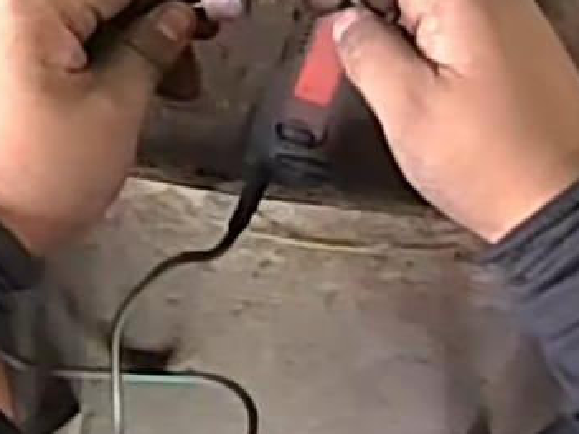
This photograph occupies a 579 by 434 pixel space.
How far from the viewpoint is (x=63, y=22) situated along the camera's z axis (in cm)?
38.4

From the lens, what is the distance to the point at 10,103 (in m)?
0.379

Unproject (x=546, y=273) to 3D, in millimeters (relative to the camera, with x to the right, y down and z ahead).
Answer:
(78, 17, 381)

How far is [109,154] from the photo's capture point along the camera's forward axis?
1.278 ft

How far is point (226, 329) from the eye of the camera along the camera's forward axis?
83.5 cm

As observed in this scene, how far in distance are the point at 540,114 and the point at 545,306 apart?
58mm

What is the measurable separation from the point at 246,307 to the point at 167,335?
2.16 inches

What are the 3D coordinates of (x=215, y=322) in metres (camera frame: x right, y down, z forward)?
(-0.049, 0.069, 0.835)

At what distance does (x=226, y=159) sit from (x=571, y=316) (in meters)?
0.264

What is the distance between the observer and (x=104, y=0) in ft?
1.295

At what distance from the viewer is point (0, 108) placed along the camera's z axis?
1.245ft

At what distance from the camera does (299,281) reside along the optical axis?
833mm

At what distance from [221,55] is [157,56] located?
0.679 ft

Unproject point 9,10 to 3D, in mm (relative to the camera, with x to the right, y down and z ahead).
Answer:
(-85, -63, 382)

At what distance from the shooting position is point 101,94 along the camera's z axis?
1.260 feet

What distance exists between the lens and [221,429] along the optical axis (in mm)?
817
